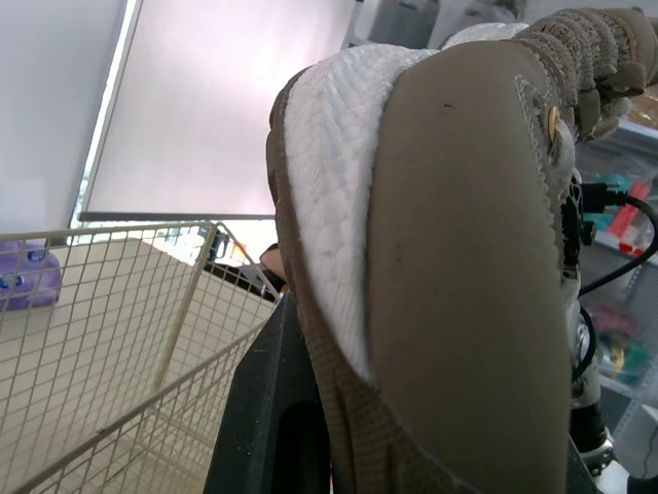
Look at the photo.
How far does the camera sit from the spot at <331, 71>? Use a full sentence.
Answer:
The camera's distance to the spot at <331, 71> comes out to 7.5 cm.
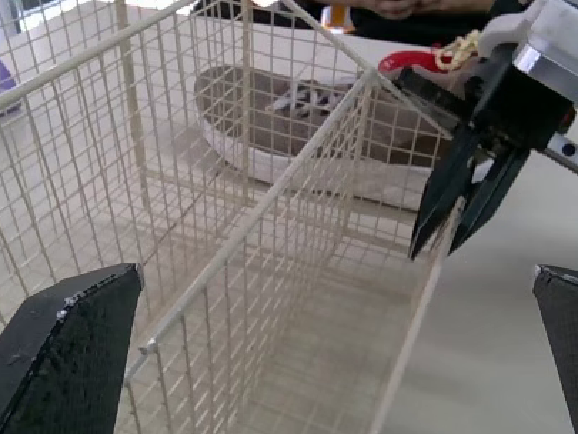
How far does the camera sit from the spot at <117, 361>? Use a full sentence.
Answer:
The camera's distance to the spot at <117, 361> comes out to 8.6 cm.
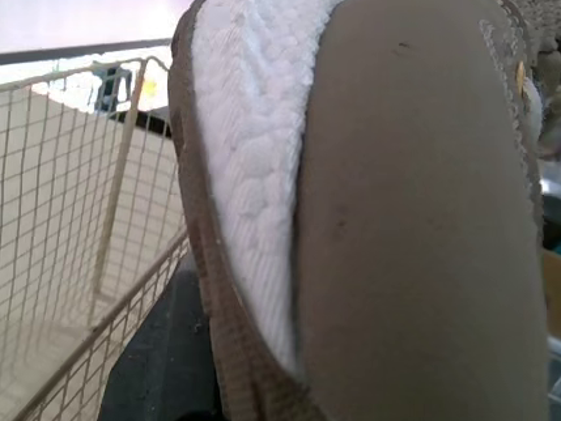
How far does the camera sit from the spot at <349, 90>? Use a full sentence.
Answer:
The camera's distance to the spot at <349, 90> comes out to 6.7 cm.
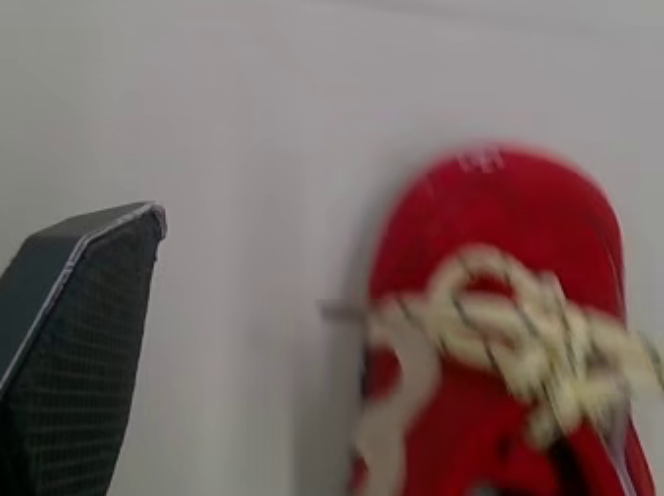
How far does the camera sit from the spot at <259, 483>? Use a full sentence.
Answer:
The camera's distance to the spot at <259, 483> comes out to 18.6 cm.
